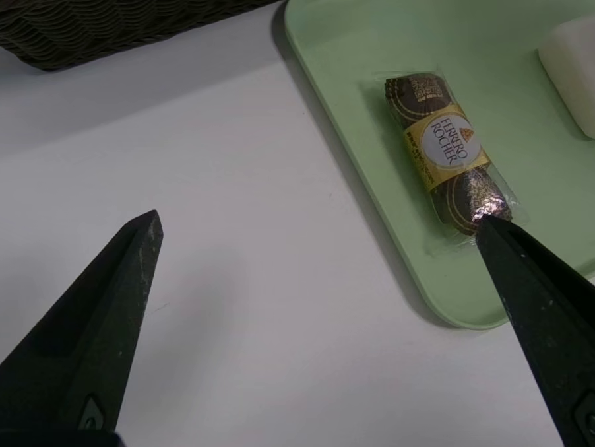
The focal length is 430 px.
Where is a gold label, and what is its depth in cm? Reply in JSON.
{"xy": [442, 140], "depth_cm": 26.0}
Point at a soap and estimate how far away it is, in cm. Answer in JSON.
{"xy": [594, 53], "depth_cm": 29.3}
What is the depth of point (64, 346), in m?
0.074
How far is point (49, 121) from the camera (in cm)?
27.9
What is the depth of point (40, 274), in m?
0.252
